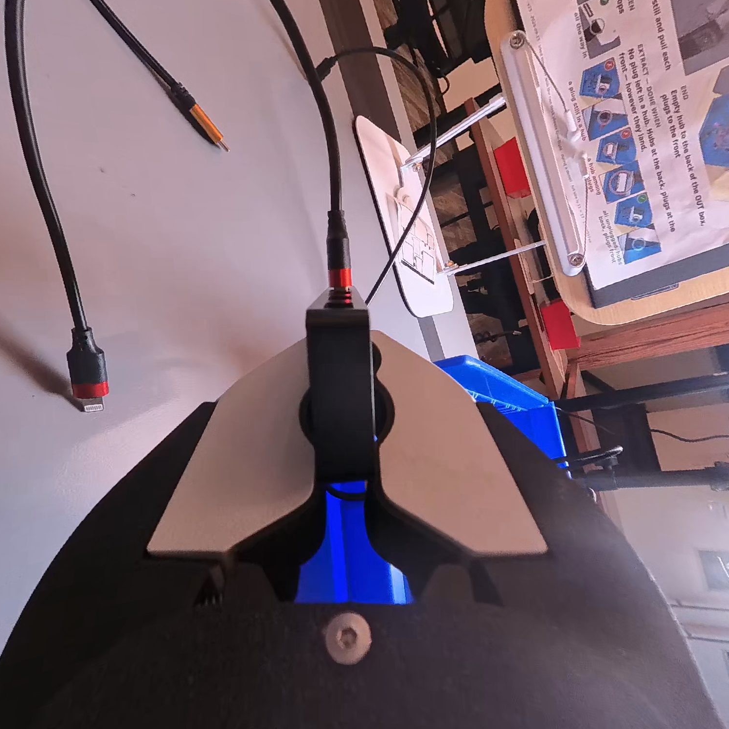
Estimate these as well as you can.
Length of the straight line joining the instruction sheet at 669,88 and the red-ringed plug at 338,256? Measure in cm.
39 cm
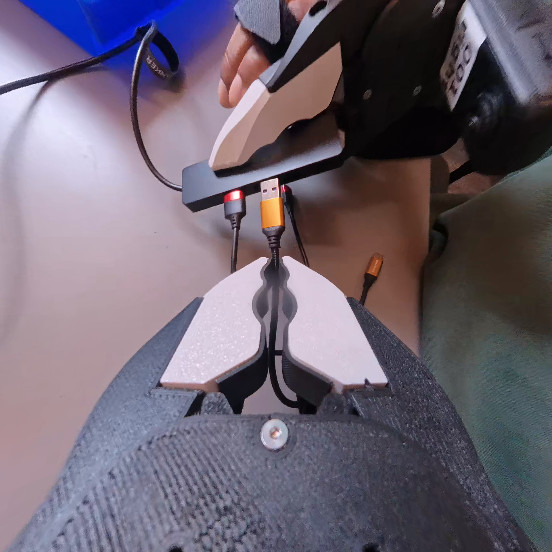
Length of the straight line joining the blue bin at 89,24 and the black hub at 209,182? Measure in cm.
14 cm
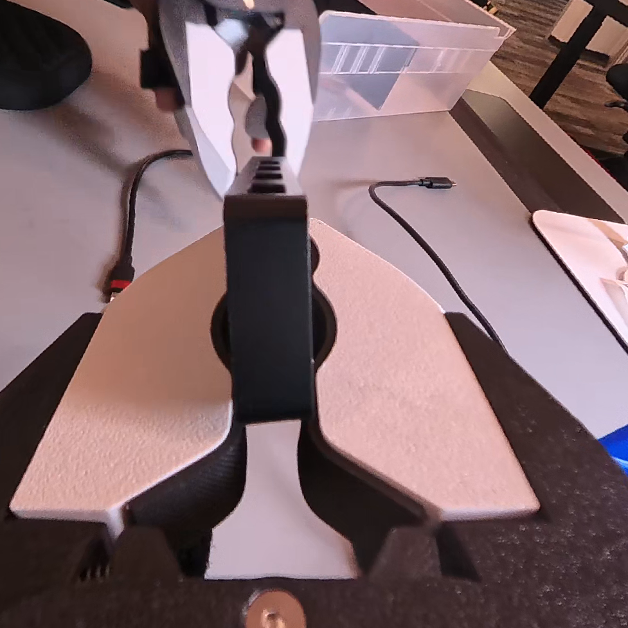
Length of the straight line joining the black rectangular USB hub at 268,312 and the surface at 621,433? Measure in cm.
17 cm
